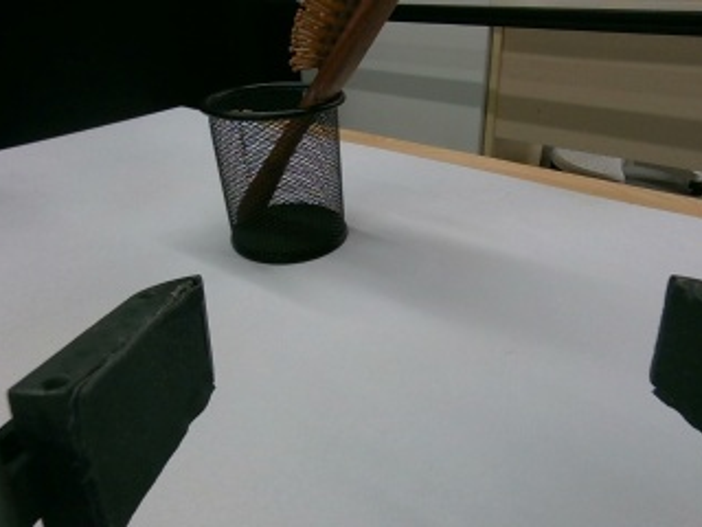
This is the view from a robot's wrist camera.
**Question:** Determine the additional camera distance of the spot at (29, 102) over the spot at (632, 475). A rough figure will do.
**Answer:** Around 1091 mm

**Question:** Determine the additional camera distance of the spot at (453, 233) over the spot at (240, 126). A rough figure will do.
**Answer:** Around 68 mm

**Question:** Determine the additional camera distance of the spot at (433, 69) over the spot at (560, 198). A rough figure will do.
**Answer:** Around 1088 mm

